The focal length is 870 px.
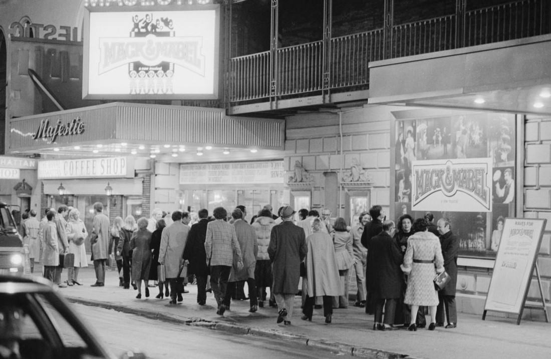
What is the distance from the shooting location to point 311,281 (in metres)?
15.2

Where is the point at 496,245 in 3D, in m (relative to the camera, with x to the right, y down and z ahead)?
(4.33, 1.29, 17.05)

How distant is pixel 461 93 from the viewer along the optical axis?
14062 millimetres

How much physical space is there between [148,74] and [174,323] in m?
10.4

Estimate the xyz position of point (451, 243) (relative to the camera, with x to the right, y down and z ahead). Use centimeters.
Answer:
(303, 111, 1499)

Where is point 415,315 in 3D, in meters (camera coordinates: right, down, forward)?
(2.34, 2.27, 14.52)

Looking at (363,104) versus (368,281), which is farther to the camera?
(363,104)

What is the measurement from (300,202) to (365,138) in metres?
3.20

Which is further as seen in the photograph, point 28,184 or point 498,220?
point 28,184

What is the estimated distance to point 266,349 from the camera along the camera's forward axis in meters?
12.9

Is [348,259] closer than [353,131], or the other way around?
[348,259]

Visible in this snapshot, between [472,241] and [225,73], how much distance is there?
378 inches

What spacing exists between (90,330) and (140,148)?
20749mm

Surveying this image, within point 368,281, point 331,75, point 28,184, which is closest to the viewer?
point 368,281

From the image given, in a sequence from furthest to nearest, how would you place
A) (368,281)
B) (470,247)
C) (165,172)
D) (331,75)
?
1. (165,172)
2. (331,75)
3. (470,247)
4. (368,281)

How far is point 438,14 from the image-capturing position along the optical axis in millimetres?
20922

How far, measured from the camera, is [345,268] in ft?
57.4

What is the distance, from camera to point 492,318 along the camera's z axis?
54.6 feet

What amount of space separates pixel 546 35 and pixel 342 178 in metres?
9.18

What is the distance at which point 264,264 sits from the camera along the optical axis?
17.6 metres

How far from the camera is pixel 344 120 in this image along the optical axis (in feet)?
70.5

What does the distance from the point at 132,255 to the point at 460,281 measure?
24.5ft

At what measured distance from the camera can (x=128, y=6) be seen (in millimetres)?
25188
